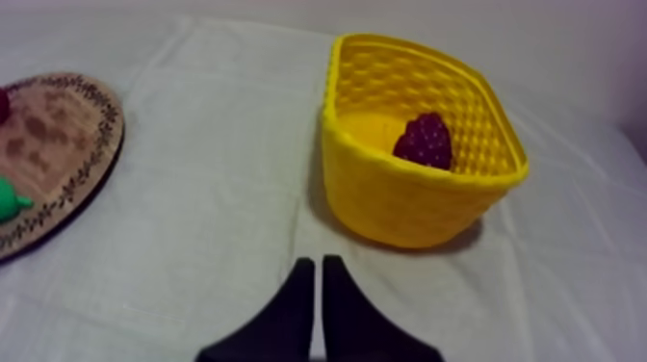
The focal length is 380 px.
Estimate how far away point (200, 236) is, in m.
0.299
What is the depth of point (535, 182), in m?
0.451
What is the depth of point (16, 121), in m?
0.333
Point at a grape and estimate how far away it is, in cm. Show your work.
Position in the image: (425, 141)
Opposite edges: (405, 131), (451, 145)
Size in the image = √((451 - 405)² + (145 - 131)²) = 48 px
Physical size ≈ 5.1 cm
Distance = focal length × physical size / size in the image = 380 × 5.1 / 48 = 40.4 cm
